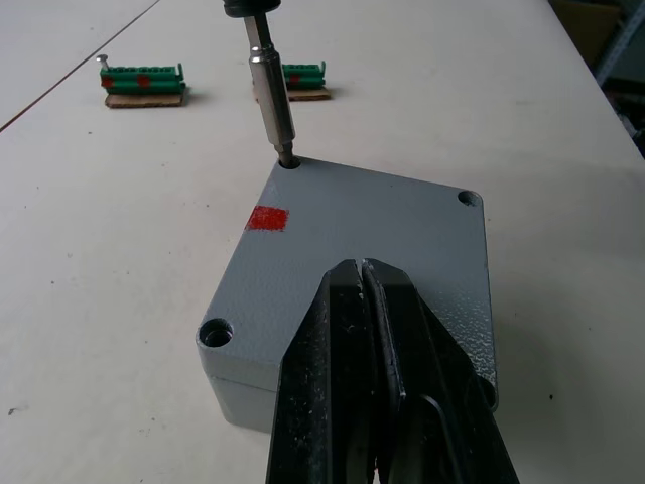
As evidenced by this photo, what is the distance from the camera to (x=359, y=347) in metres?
0.065

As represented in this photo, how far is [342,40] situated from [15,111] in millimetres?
237

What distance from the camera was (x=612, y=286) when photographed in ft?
0.593

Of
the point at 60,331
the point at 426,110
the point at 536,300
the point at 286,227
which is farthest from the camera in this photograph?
the point at 426,110

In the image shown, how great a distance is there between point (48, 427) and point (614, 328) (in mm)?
216

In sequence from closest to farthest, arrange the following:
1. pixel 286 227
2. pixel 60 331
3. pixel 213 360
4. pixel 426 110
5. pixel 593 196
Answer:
pixel 213 360
pixel 286 227
pixel 60 331
pixel 593 196
pixel 426 110

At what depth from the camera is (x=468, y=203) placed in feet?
0.455

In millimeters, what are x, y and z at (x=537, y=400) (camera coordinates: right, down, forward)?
(79, 58, 144)

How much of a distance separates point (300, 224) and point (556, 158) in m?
0.203

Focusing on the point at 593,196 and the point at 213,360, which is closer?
the point at 213,360

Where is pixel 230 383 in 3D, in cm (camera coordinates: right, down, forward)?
(-2.4, 3.8, 10.5)

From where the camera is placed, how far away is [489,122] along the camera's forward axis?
26.8 cm

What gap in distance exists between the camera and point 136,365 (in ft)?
0.468

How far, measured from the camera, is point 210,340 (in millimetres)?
96

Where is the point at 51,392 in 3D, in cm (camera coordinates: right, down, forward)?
(-9.2, 5.2, 13.4)

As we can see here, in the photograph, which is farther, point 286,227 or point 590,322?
point 590,322

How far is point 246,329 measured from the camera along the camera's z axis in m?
0.096

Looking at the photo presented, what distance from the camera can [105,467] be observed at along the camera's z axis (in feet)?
0.398

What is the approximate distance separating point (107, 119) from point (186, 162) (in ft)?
0.215

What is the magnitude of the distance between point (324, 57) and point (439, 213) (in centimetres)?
22.8

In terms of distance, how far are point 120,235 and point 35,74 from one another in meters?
0.166

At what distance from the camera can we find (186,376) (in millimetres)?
142

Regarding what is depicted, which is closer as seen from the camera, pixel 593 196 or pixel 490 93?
pixel 593 196
